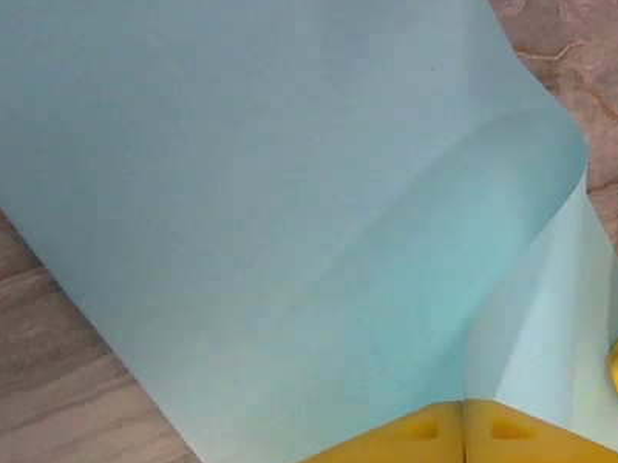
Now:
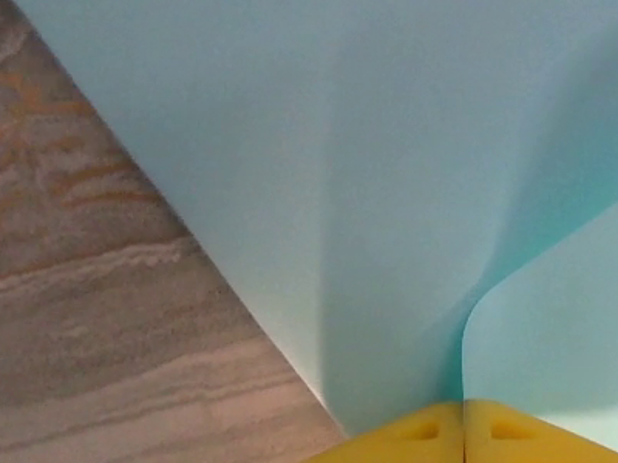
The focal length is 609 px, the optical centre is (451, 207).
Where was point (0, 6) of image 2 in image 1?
out of view
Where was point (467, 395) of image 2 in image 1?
moved
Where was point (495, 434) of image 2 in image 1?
on the gripper
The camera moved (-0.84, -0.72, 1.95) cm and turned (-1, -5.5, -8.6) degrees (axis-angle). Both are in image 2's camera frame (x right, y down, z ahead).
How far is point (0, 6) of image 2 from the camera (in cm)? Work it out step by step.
Match in image 1: out of view, so can't triangulate
Depth ≈ 7.0 cm
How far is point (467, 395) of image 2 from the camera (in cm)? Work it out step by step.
Match in image 1: it moved, so can't triangulate
Depth ≈ 9.5 cm
